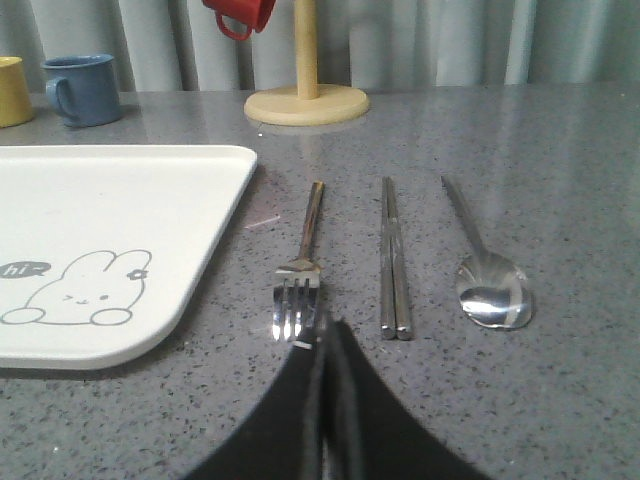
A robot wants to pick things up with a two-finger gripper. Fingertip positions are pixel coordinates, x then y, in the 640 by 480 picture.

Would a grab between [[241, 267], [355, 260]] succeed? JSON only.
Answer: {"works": false, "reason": "misses"}

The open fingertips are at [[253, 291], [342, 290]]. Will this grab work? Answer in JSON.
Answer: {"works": true}

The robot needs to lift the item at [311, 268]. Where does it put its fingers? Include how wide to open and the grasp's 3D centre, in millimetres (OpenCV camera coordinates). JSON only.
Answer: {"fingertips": [[254, 294], [340, 294]], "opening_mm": 45, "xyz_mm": [-10, 34, 256]}

